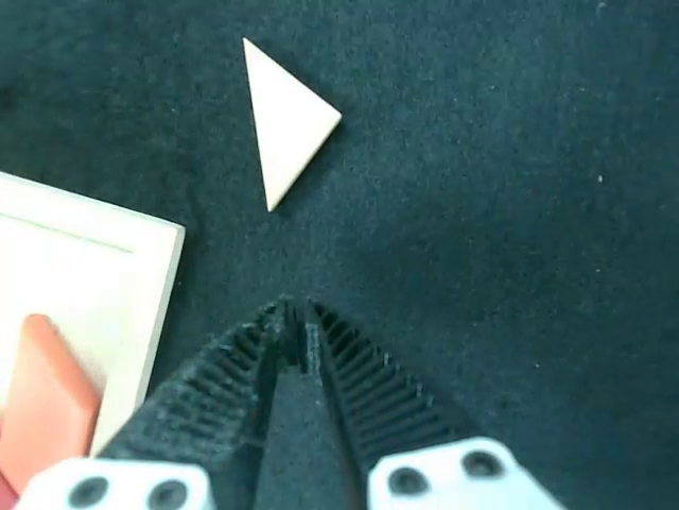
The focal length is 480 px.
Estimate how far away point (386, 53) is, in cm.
14.1
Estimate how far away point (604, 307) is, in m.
0.15
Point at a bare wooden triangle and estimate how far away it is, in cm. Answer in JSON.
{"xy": [286, 117], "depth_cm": 13.6}
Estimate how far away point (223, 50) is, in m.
0.14
